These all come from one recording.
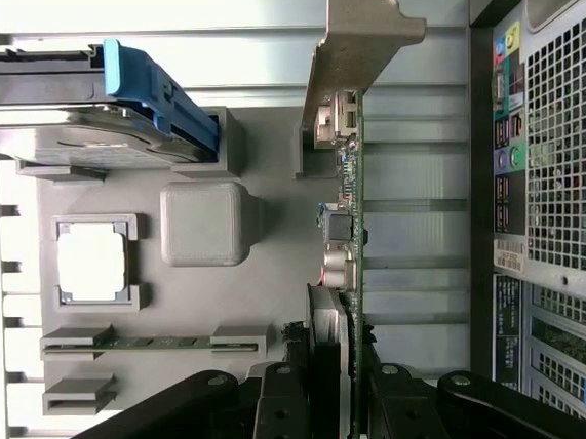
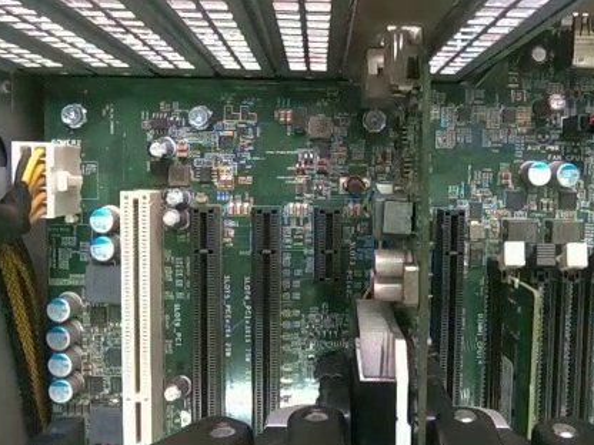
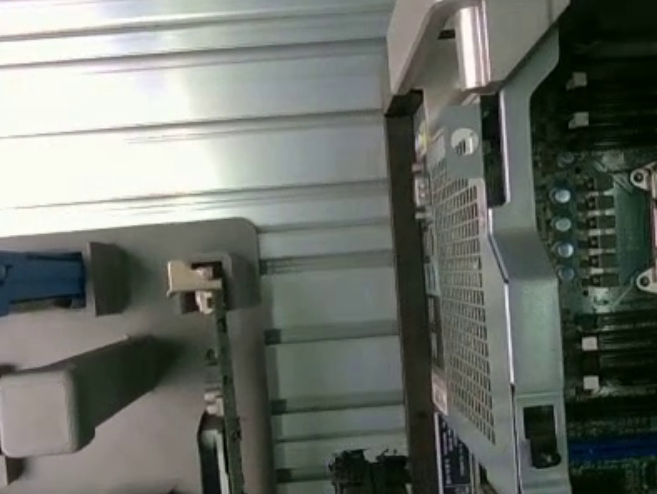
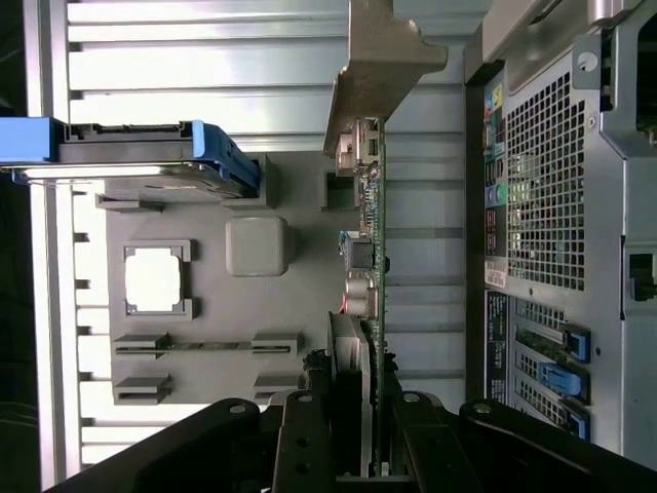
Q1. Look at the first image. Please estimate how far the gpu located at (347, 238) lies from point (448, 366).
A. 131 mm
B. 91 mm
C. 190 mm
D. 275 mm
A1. C. 190 mm

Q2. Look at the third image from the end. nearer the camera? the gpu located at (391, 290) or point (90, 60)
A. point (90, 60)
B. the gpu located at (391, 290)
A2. B. the gpu located at (391, 290)

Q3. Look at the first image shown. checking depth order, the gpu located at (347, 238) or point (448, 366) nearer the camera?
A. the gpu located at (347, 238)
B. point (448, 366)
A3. A. the gpu located at (347, 238)

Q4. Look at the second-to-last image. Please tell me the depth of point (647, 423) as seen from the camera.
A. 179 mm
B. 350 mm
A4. B. 350 mm

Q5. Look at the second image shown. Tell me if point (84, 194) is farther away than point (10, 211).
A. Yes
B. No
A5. A. Yes

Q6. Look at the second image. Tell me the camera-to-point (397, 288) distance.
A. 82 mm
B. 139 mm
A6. B. 139 mm

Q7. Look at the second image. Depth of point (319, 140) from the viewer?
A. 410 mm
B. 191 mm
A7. B. 191 mm

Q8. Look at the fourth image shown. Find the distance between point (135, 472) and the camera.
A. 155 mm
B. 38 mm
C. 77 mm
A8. C. 77 mm

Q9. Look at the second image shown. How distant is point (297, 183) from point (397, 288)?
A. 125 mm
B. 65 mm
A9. B. 65 mm

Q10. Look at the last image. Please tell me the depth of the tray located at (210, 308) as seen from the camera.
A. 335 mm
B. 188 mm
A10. A. 335 mm

